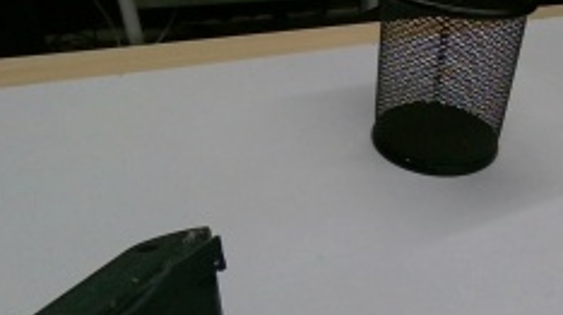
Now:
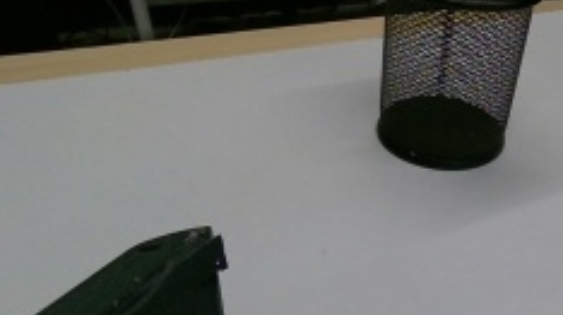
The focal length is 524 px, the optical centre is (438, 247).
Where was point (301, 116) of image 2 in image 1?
[296, 122]
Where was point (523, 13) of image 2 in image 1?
[517, 21]
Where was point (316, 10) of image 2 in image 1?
[306, 15]
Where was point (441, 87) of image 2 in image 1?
[436, 94]
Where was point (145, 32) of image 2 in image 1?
[134, 35]
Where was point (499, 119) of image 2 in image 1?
[493, 126]
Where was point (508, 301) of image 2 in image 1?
[504, 306]
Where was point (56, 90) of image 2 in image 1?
[48, 94]
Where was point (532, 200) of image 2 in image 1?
[527, 206]
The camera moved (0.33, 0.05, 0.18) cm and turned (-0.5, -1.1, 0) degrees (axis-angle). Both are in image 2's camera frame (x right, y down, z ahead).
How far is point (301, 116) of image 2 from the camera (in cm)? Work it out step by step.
In image 1: (296, 122)
Lens distortion: small
Without the rotation = (296, 122) rotated by (0.5, 1.1, 0) degrees = (306, 118)
Disparity in x = 306 - 301 = 5 px, too small to triangulate
Depth ≈ 34.2 cm
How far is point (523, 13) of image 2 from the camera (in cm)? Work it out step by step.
In image 1: (517, 21)
Lens distortion: small
Without the rotation = (517, 21) rotated by (0.5, 1.1, 0) degrees = (528, 15)
Disparity in x = 528 - 523 = 5 px, too small to triangulate
Depth ≈ 26.5 cm
